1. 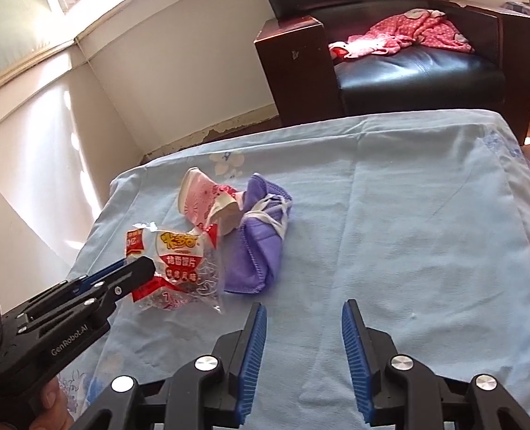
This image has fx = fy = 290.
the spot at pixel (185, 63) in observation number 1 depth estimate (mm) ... 1313
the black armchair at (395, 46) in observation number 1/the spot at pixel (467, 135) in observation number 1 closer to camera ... spot at pixel (467, 135) in observation number 1
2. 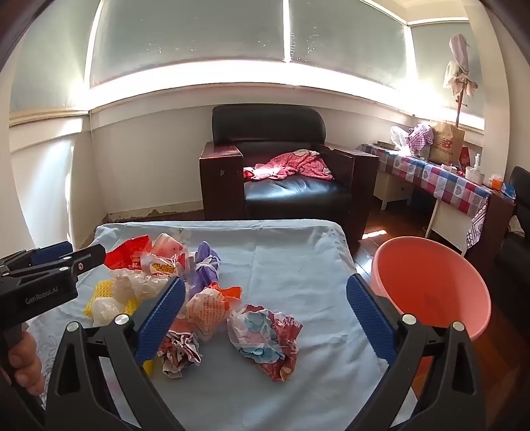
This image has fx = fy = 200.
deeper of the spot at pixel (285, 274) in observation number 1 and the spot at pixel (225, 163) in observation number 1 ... spot at pixel (225, 163) in observation number 1
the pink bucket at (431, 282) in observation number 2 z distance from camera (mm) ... 283
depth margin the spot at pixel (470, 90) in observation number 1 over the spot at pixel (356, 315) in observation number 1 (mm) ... 523
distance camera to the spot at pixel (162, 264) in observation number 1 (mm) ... 200
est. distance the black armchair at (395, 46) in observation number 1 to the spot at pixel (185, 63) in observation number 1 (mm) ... 1025
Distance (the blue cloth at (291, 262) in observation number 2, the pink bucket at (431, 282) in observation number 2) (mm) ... 285
